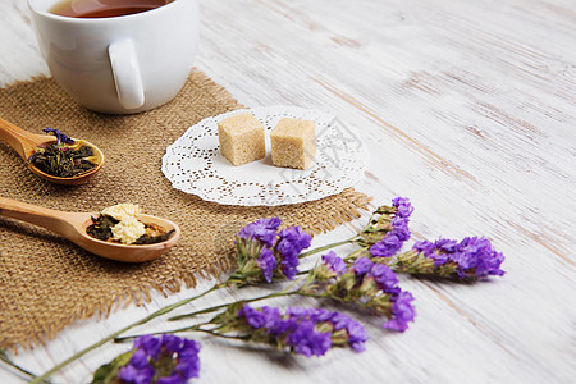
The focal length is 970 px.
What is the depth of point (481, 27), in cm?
59.7
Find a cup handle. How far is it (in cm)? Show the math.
Location: (126, 73)
Edge pixels: (119, 41), (133, 108)
Apparent span = sqrt((133 - 119)^2 + (108 - 41)^2) = 68 px
Real span ≈ 3.3 cm
Depth = focal length * real span / apparent span = 970 * 3.3 / 68 = 47.1 cm
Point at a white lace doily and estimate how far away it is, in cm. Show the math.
Location: (263, 176)
Edge pixels: (163, 168), (365, 158)
Apparent span = sqrt((365 - 163)^2 + (168 - 158)^2) = 202 px
Real span ≈ 9.3 cm
Depth = focal length * real span / apparent span = 970 * 9.3 / 202 = 44.7 cm
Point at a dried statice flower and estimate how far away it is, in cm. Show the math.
Location: (296, 329)
Edge pixels: (216, 320), (366, 337)
Apparent span = sqrt((366 - 216)^2 + (337 - 320)^2) = 151 px
Real span ≈ 5.6 cm
Depth = focal length * real span / apparent span = 970 * 5.6 / 151 = 36.0 cm
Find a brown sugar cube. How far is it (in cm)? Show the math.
Location: (241, 138)
Edge pixels: (229, 117), (252, 160)
Apparent span = sqrt((252 - 229)^2 + (160 - 117)^2) = 49 px
Real span ≈ 2.3 cm
Depth = focal length * real span / apparent span = 970 * 2.3 / 49 = 45.5 cm
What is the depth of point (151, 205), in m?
0.43
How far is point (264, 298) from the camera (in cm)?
37.7
